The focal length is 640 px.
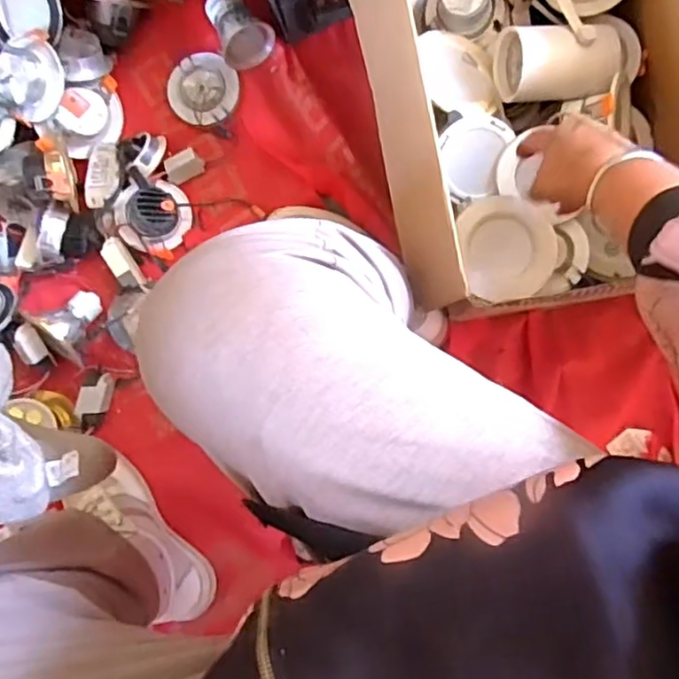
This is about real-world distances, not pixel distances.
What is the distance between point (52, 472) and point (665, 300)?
1.272ft

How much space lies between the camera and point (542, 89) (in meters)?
0.632

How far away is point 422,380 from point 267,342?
0.082 m

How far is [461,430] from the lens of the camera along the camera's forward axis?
1.050 feet

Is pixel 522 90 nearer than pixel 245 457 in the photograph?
No

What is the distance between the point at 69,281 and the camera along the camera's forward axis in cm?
79.5

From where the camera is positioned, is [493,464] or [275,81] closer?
[493,464]

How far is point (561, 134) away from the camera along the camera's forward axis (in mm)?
510

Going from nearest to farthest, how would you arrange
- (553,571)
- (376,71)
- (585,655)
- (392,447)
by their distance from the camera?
(585,655)
(553,571)
(392,447)
(376,71)

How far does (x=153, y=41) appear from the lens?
2.602 feet

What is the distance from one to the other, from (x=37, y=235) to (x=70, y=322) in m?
0.105

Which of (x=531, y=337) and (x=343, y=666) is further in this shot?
(x=531, y=337)

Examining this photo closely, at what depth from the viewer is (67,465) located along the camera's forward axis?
411 mm

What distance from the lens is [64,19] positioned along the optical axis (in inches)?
28.34

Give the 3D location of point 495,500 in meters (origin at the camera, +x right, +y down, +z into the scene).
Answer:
(0.059, 0.060, 0.243)

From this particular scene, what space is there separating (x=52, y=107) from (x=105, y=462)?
46.2 centimetres

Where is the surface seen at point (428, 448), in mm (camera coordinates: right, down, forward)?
(43, 52, 313)

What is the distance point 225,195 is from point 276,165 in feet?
0.243

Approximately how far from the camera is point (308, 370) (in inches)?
12.11

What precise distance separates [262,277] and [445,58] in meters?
0.460

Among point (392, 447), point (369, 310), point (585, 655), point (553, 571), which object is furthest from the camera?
point (369, 310)

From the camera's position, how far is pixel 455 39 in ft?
2.217

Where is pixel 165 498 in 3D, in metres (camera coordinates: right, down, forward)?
(-0.213, 0.194, 0.796)
